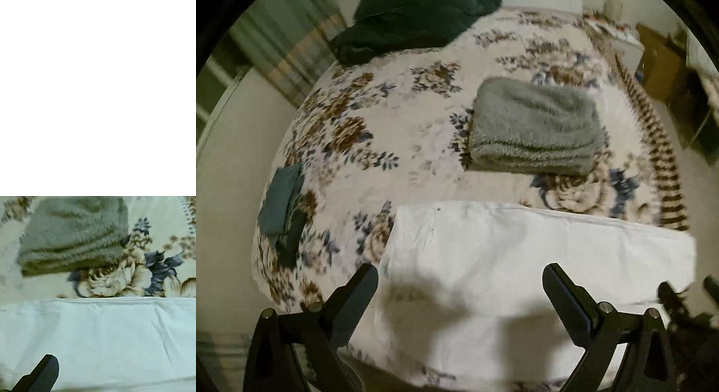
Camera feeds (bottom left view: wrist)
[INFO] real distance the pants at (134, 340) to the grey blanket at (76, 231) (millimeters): 266
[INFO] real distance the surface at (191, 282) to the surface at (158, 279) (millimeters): 79
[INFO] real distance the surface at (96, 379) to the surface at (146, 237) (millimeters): 359
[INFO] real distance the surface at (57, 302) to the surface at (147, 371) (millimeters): 253
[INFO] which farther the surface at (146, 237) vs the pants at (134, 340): surface at (146, 237)
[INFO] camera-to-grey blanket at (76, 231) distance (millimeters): 377
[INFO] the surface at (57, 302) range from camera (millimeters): 412
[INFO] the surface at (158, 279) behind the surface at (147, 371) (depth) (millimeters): 67
